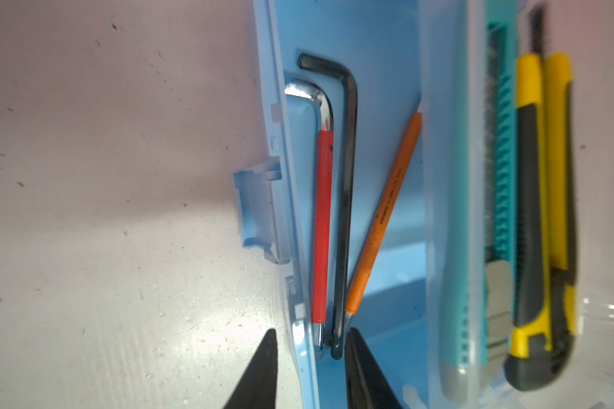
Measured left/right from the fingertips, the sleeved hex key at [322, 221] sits 1.2 centimetres to the right.
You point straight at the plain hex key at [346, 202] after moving 3.1 centimetres to the right and 1.1 centimetres up.
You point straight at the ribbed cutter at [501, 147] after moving 7.8 centimetres to the right and 6.5 centimetres up.
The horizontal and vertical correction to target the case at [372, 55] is 4.9 centimetres to the right and 10.4 centimetres up.
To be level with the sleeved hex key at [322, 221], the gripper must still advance 9.0 centimetres.
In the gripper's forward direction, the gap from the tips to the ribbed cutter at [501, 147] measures 3.4 centimetres.
